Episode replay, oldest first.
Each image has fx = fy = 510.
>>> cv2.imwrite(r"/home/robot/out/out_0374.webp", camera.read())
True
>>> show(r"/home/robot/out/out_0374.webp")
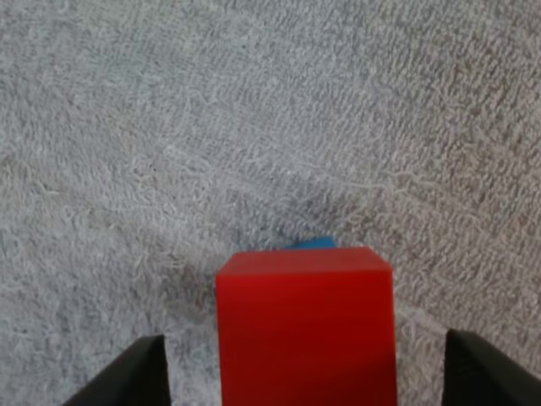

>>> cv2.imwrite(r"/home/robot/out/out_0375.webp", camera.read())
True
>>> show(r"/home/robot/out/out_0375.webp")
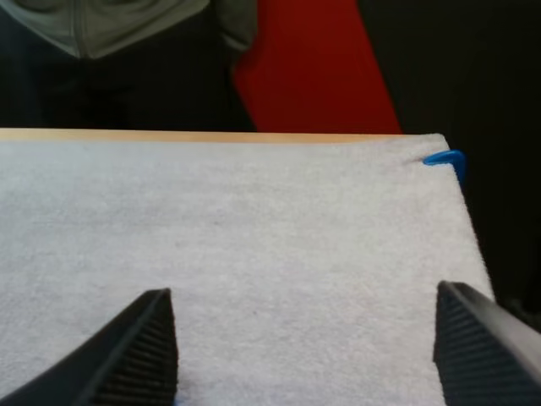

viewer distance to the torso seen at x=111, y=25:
0.80 meters
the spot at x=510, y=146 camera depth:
1.06 meters
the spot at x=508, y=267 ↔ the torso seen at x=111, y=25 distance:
0.98 meters
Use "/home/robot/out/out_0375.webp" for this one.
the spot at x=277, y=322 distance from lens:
0.47 meters
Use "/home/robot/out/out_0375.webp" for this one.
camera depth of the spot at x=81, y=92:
0.85 meters
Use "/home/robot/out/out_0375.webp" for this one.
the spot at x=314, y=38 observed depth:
0.95 meters
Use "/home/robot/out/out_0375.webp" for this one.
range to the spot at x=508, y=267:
1.21 meters
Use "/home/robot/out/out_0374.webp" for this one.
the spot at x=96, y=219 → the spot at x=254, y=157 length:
0.09 meters
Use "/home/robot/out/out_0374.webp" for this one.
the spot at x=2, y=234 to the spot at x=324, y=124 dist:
0.18 meters
